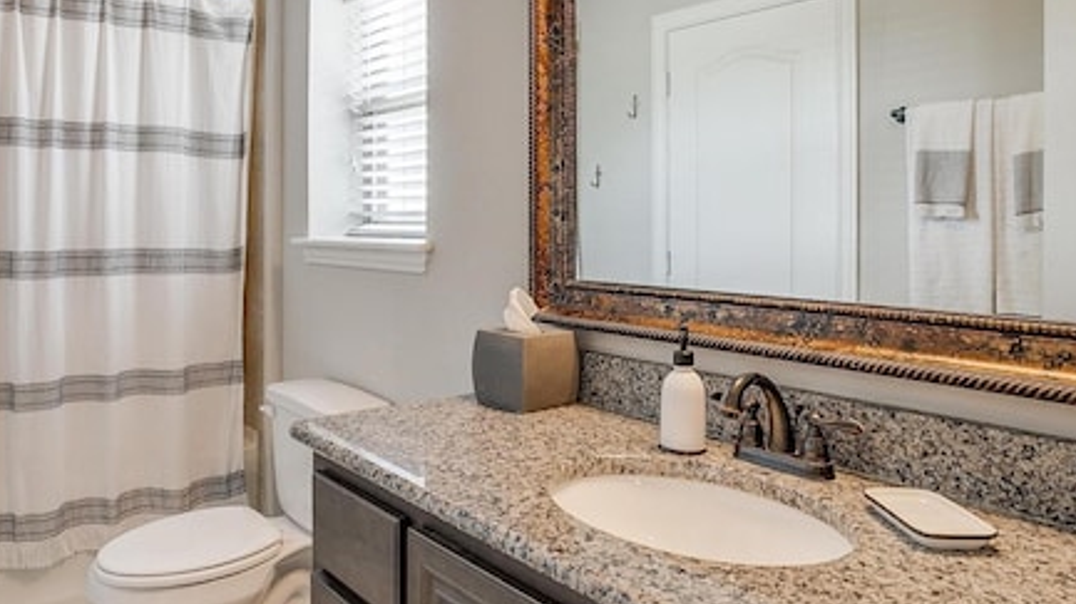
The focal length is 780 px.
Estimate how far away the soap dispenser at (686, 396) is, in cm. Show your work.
Endpoints: (682, 322), (682, 455)
Real span ≈ 20.6 cm
Apparent span = 455 − 322 = 133 px
Distance = focal length × real span / apparent span = 780 × 20.6 / 133 = 120.8 cm
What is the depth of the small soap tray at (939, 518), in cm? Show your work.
Endpoints: (864, 489), (992, 546)
Real span ≈ 16.0 cm
Apparent span = √((992 − 864)² + (546 − 489)²) = 140 px
Distance = focal length × real span / apparent span = 780 × 16.0 / 140 = 89.1 cm
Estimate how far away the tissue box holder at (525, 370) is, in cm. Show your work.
Endpoints: (471, 370), (579, 370)
Real span ≈ 20.7 cm
Apparent span = 579 − 471 = 108 px
Distance = focal length × real span / apparent span = 780 × 20.7 / 108 = 149.5 cm
